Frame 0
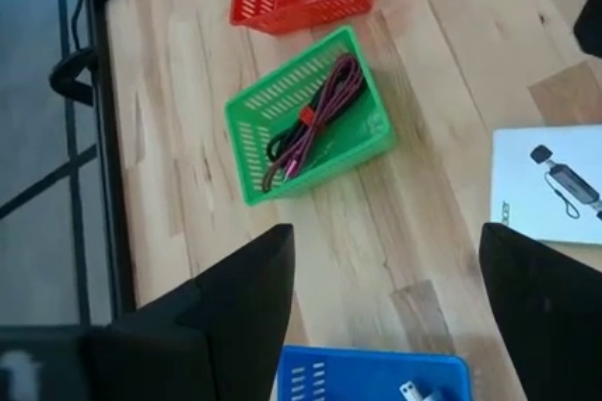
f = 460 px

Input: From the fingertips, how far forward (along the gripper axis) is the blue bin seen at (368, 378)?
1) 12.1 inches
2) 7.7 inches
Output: 2
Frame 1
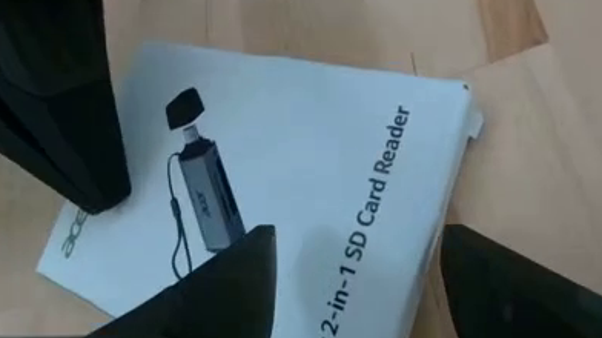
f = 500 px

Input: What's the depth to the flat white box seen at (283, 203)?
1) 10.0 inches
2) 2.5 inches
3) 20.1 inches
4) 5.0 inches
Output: 4
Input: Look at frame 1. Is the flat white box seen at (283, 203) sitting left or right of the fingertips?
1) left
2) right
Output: 1
